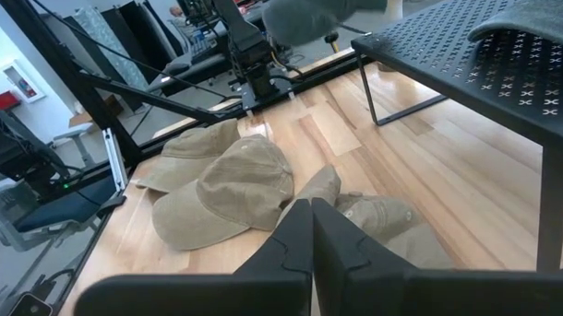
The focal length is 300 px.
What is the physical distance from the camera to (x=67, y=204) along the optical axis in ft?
4.736

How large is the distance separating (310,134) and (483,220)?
0.308 m

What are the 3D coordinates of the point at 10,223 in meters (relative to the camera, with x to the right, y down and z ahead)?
(-1.298, 0.314, 1.418)

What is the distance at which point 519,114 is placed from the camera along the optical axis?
0.171m

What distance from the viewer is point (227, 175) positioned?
0.408 meters

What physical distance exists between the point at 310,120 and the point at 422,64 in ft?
1.031

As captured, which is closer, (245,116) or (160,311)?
(160,311)

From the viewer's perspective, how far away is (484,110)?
7.74 inches

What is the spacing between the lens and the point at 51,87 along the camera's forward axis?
12.593 ft

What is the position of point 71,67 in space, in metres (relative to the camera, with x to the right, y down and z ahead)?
(-0.432, -0.186, 0.613)

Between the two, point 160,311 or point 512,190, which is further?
point 512,190

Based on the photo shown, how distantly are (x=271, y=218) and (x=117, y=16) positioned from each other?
13.752 ft

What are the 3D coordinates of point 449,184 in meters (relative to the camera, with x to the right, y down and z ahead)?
(0.184, 0.029, 0.327)

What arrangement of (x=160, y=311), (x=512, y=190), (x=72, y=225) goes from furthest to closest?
(x=72, y=225) > (x=512, y=190) > (x=160, y=311)

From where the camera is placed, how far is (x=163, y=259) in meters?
0.404

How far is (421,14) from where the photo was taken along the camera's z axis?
15.38 inches

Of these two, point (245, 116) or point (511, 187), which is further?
point (245, 116)

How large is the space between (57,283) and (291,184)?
362 mm

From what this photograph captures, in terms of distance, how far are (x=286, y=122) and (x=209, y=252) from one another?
31.7 cm

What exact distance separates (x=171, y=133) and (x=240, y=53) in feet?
0.915

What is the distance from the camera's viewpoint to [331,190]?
325 millimetres

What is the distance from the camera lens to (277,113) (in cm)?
66.4

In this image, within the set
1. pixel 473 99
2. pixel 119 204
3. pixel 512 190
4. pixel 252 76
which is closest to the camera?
pixel 473 99
